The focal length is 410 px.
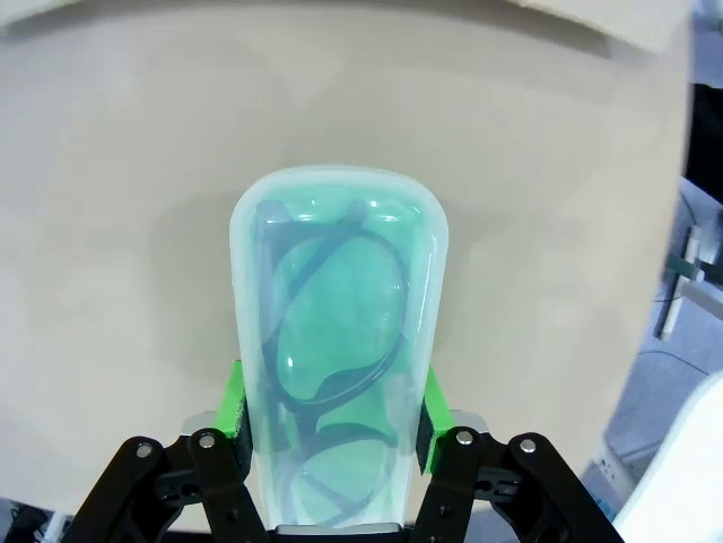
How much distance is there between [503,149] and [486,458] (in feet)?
0.46

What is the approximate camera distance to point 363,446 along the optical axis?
12.2 centimetres

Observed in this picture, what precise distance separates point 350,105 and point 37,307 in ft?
0.66

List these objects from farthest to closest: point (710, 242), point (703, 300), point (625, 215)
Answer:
1. point (710, 242)
2. point (703, 300)
3. point (625, 215)

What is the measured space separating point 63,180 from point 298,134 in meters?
0.12

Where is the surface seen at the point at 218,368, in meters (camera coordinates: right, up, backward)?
(-0.078, -0.048, -0.209)

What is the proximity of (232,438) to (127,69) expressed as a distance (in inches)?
6.20

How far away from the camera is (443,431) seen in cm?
10.7

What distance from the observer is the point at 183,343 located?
0.20 meters

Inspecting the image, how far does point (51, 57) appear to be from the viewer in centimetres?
13.1

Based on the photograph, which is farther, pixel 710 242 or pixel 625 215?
pixel 710 242

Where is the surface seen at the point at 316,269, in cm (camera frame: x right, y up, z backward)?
(-1.2, 0.3, -10.8)

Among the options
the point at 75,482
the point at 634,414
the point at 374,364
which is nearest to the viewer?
the point at 374,364

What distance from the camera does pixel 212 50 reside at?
146 mm

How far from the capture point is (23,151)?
0.15 m

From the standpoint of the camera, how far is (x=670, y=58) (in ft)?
0.54

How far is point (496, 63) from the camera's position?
0.16 metres

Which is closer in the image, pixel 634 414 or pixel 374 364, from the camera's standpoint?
pixel 374 364

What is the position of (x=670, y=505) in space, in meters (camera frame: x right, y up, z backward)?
(0.464, -0.339, -0.418)

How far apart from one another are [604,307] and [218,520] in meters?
0.24

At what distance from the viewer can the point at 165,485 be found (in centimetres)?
8.6

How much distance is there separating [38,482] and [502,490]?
1.175ft

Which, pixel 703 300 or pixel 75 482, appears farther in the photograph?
pixel 703 300
